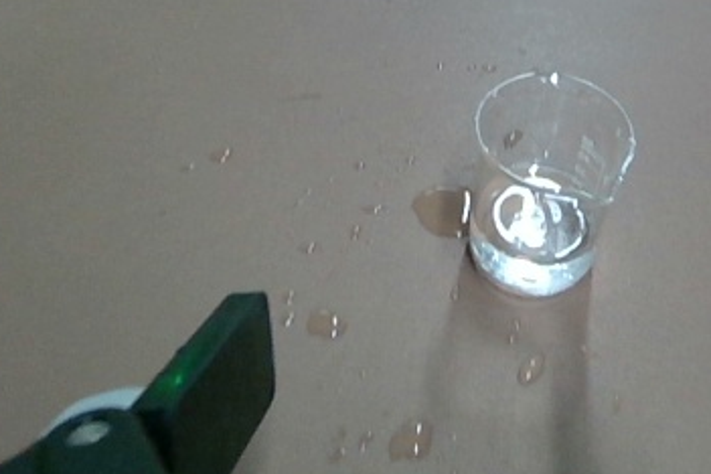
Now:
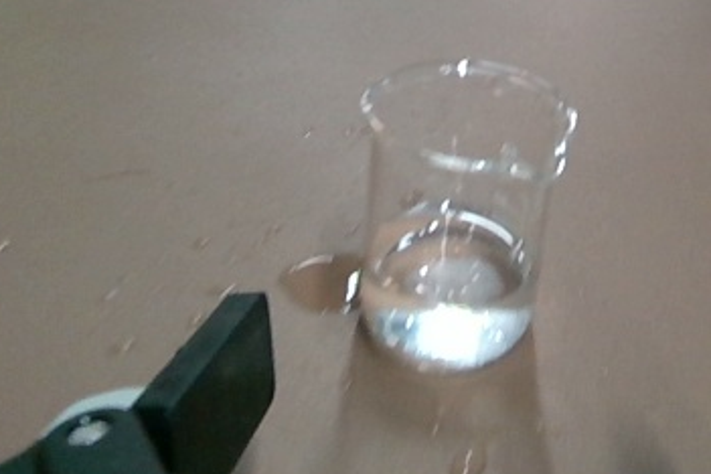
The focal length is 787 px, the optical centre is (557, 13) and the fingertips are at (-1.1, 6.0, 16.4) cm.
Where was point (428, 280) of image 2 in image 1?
[514, 229]
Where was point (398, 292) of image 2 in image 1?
[492, 234]
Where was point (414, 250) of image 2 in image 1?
[507, 203]
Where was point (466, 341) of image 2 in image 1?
[540, 279]
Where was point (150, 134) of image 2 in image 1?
[322, 59]
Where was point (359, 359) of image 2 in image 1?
[464, 276]
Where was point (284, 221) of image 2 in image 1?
[419, 152]
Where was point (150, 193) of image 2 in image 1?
[323, 116]
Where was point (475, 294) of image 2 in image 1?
[550, 243]
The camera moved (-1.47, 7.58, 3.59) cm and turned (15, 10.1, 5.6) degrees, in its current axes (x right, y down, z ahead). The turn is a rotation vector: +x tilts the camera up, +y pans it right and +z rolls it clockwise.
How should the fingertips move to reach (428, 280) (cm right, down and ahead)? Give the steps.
In image 1: (514, 229)
Lens distortion: small
With the camera's turn undone = (514, 229) rotated by (-15, -10.1, -5.6) degrees = (393, 494)
Disparity in y = 494 - 280 = 214 px
Pixels from centre = 494 - 13 = 481 px
Depth = (focal length * move down - pixels from centre * move ahead) / disparity = (787 * 7.58 - 481 * 3.59) / 214 = (5965.46 - 1726.79) / 214 = 4238.67 / 214 = 19.8 cm
Right of the camera = (x - centre x) * depth / focal length = (428 - 557) * 19.8 / 787 = -3.2 cm
Down from the camera = (y - centre y) * depth / focal length = (280 - 13) * 19.8 / 787 = 6.7 cm
Offset = (right, down, depth) - fingertips = (-3.2, 6.7, 19.8) - (-1.1, 6.0, 16.4) = (-2.1, 0.7, 3.4) cm
Is that point where the fingertips would close? no
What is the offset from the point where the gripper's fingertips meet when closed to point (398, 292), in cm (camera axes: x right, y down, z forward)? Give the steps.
In image 1: (492, 234)
Lens distortion: small
With the camera's turn undone = (492, 234) rotated by (-15, -10.1, -5.6) degrees = (368, 505)
Disparity in y = 505 - 292 = 213 px
Pixels from centre = 505 - 13 = 492 px
Depth = (focal length * move down - pixels from centre * move ahead) / disparity = (787 * 7.58 - 492 * 3.59) / 213 = (5965.46 - 1766.28) / 213 = 4199.18 / 213 = 19.7 cm
Right of the camera = (x - centre x) * depth / focal length = (398 - 557) * 19.7 / 787 = -4.0 cm
Down from the camera = (y - centre y) * depth / focal length = (292 - 13) * 19.7 / 787 = 7.0 cm
Offset = (right, down, depth) - fingertips = (-4.0, 7.0, 19.7) - (-1.1, 6.0, 16.4) = (-2.9, 1.0, 3.3) cm
Is that point where the fingertips would close? no
